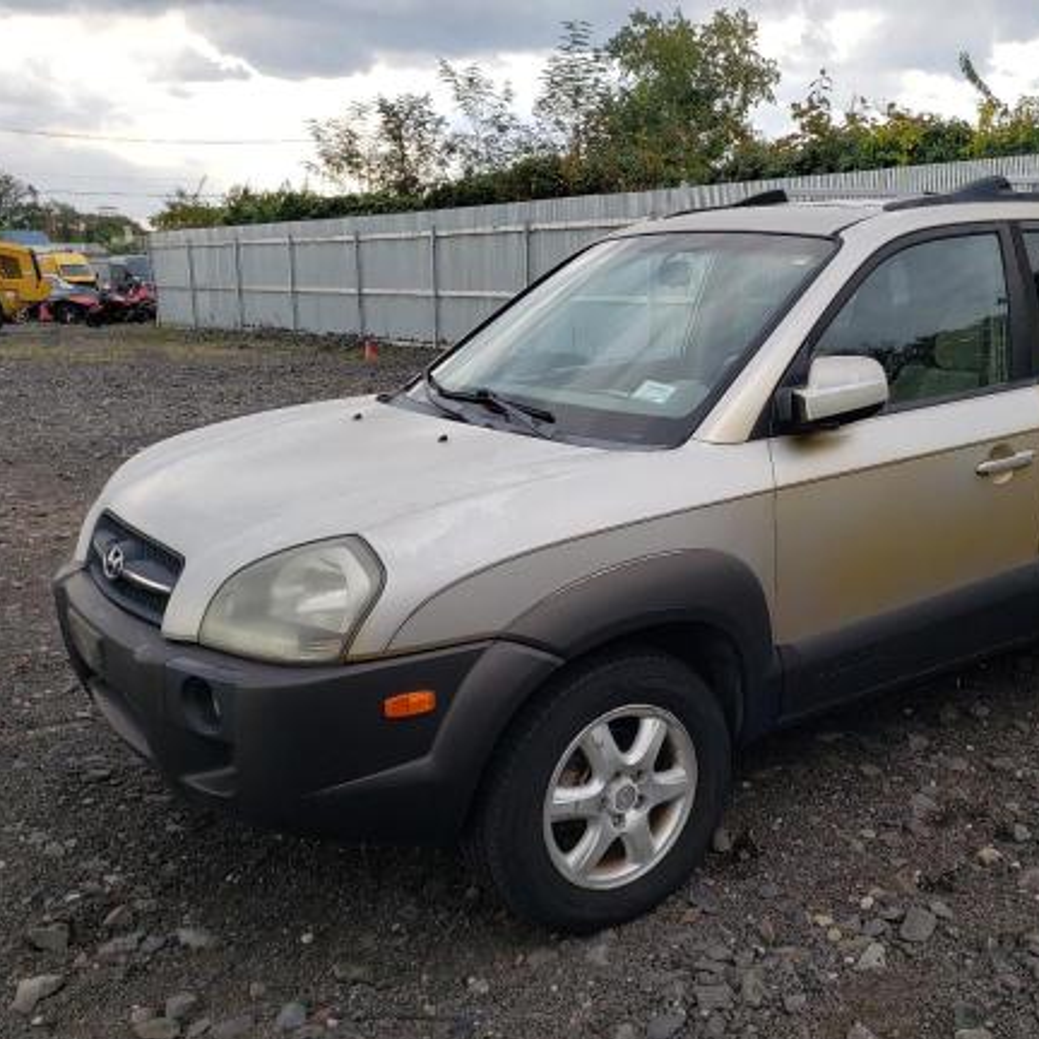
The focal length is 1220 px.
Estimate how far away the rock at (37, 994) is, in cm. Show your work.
Edges: (13, 1009), (58, 974)
Actual size ~ 13.6 cm
Apparent size = sqrt((58 - 13)**2 + (1009 - 974)**2) = 57 px
Distance from the camera = focal length * actual size / apparent size = 1220 * 13.6 / 57 = 291.1 cm
